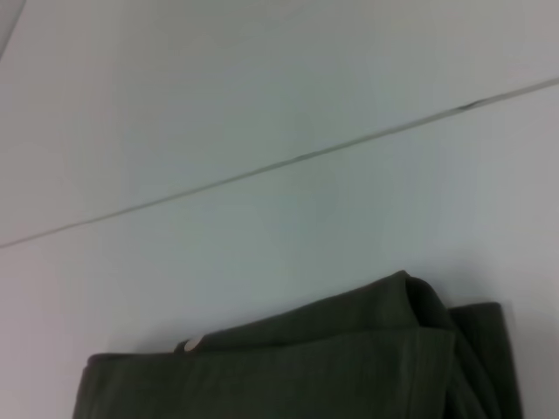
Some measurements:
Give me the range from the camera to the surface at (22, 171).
The estimated depth of the surface at (22, 171) from the camera is 0.610 meters.

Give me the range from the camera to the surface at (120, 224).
The estimated depth of the surface at (120, 224) from the camera is 0.448 meters.

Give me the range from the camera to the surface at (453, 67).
The estimated depth of the surface at (453, 67) from the camera is 0.322 meters.

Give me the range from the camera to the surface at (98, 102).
The estimated depth of the surface at (98, 102) from the camera is 0.582 meters.

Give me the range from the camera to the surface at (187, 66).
The estimated depth of the surface at (187, 66) from the camera is 0.510 meters.

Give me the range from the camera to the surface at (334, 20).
The estimated depth of the surface at (334, 20) from the camera is 0.410 meters.

